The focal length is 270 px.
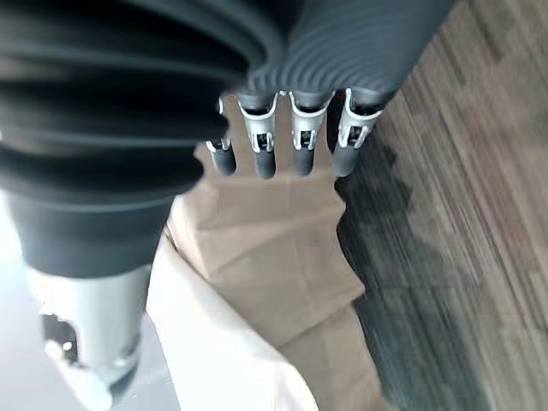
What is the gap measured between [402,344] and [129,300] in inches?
39.16

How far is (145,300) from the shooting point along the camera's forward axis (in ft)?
0.321

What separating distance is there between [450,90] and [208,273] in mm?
662

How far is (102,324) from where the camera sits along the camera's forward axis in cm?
8.4

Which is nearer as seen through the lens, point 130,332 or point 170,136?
point 170,136

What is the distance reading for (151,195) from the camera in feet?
0.217

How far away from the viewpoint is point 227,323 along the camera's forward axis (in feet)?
1.615

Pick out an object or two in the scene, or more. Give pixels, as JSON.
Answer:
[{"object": "tan bed skirt", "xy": [274, 258]}]

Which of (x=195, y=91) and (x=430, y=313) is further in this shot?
(x=430, y=313)

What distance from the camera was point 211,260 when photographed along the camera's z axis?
1.767 feet

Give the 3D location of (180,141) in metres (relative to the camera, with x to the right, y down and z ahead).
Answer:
(-0.019, -0.018, 0.064)

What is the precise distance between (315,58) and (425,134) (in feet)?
2.354

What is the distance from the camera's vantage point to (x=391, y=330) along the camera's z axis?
2.916ft

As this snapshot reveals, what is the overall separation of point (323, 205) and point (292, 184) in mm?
91

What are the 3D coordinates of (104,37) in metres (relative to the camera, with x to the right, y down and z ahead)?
(-0.026, -0.030, 0.044)

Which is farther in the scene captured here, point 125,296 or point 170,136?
point 125,296

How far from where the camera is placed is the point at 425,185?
0.694m

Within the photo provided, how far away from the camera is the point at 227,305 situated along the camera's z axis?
0.525 meters
